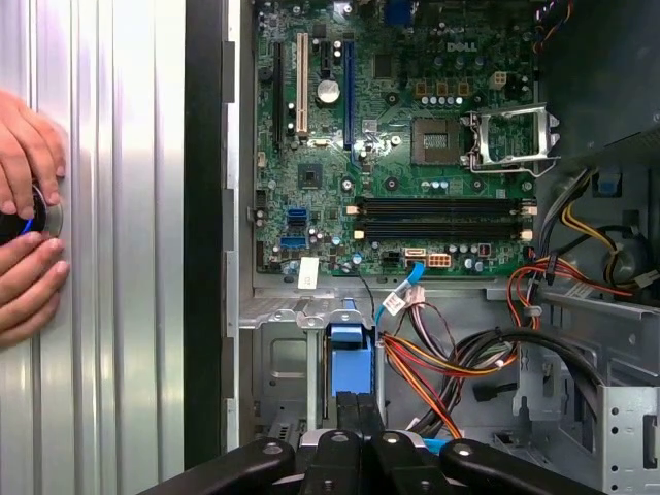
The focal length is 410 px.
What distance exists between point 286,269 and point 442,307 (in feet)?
0.47

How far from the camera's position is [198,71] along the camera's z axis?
8.02 inches

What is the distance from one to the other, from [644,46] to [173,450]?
473mm

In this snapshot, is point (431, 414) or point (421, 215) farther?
point (421, 215)

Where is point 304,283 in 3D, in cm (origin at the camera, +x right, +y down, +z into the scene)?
(-1.8, 2.2, 29.7)

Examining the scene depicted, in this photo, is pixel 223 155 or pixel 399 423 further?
pixel 399 423

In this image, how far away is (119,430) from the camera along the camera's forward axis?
38.1cm

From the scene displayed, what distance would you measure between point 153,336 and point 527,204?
354mm

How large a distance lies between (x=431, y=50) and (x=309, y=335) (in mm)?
279

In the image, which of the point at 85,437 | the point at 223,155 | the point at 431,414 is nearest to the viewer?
the point at 223,155

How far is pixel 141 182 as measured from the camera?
37.9cm

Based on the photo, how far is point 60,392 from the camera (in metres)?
0.38

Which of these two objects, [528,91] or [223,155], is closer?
[223,155]

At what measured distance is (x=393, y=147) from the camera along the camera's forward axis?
0.36m

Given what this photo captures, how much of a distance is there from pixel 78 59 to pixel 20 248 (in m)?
0.18

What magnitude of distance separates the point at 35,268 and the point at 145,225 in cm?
9.8

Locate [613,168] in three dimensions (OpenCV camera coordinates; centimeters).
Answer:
(24.1, -7.2, 34.4)

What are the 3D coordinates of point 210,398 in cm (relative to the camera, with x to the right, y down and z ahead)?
(-6.0, 7.3, 20.4)

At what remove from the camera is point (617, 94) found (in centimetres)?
26.1

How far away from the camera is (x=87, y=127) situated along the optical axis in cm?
37.9

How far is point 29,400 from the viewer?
381mm

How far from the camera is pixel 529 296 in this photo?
34.2 centimetres

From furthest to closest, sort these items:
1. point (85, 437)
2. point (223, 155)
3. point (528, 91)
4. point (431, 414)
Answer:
1. point (85, 437)
2. point (528, 91)
3. point (431, 414)
4. point (223, 155)
